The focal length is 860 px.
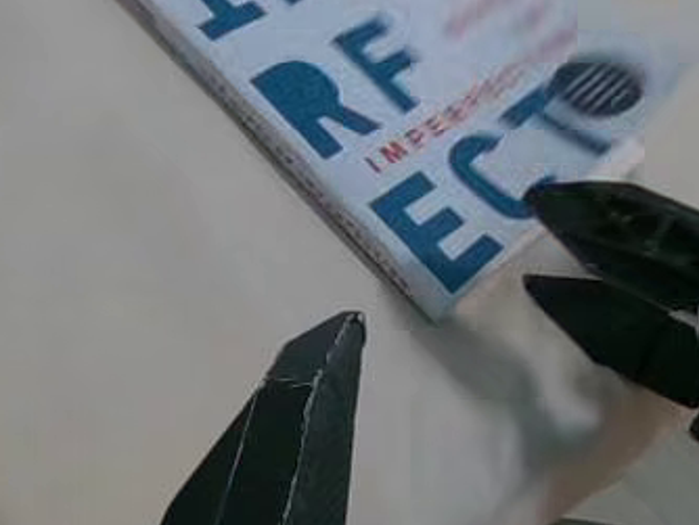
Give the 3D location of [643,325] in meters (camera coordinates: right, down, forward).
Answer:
(0.097, 0.021, 0.276)

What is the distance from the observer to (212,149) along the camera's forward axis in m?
0.265

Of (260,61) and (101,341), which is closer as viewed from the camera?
(101,341)

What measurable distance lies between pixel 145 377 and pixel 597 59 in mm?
218

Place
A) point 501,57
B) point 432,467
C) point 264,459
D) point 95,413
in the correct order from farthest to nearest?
point 501,57 > point 432,467 > point 95,413 > point 264,459

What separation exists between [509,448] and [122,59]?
17.3 cm

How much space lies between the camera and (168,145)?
0.852 ft

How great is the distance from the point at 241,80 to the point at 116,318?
0.097m

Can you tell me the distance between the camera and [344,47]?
0.300m

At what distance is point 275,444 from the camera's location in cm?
8.2

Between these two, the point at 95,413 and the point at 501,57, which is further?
the point at 501,57

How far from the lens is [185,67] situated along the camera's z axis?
0.925ft

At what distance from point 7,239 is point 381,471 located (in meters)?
0.116

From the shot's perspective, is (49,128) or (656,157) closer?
(49,128)

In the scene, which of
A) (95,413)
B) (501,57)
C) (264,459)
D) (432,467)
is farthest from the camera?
(501,57)

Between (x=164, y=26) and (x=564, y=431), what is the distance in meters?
0.189

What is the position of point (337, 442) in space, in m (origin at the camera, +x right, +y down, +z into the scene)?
(-0.001, 0.021, 0.100)

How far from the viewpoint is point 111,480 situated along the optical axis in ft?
0.641

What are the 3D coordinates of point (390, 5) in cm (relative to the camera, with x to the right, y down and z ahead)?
(1.6, -9.7, 31.8)

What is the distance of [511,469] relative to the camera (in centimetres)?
27.0

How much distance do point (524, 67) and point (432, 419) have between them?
143 mm

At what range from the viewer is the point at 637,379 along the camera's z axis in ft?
0.926

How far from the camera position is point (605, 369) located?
295 mm
